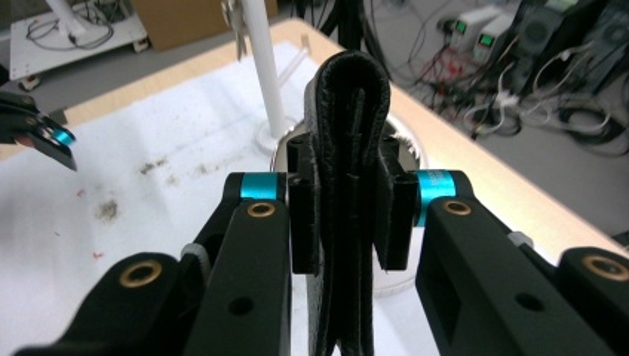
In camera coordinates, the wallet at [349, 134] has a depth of 9.5 centimeters.
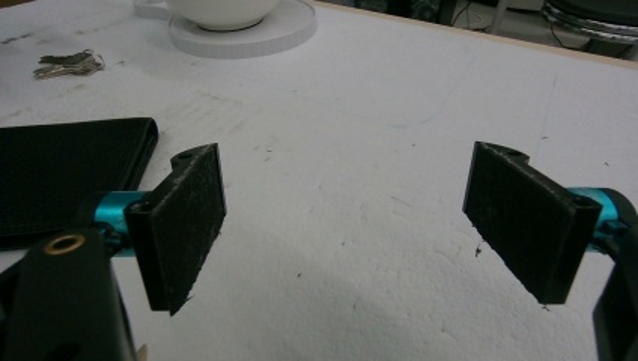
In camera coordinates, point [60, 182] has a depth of 17.6 centimeters.
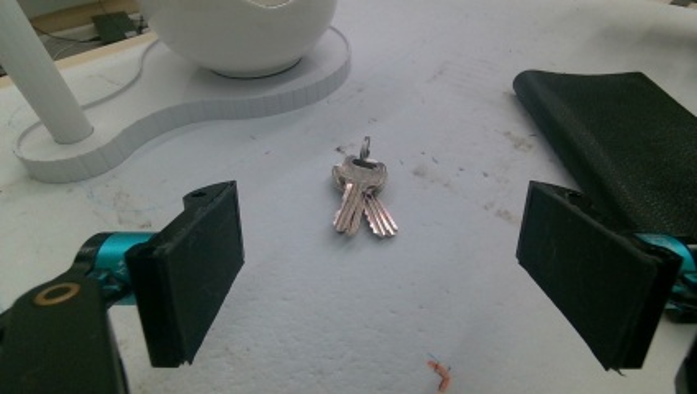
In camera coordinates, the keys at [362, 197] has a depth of 19.0 centimeters.
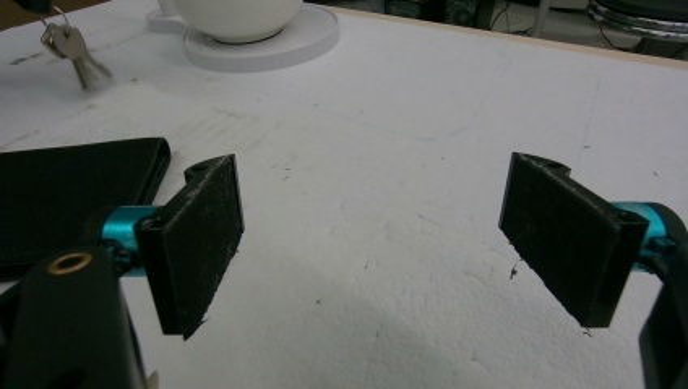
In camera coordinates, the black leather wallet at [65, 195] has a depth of 18.7 centimeters.
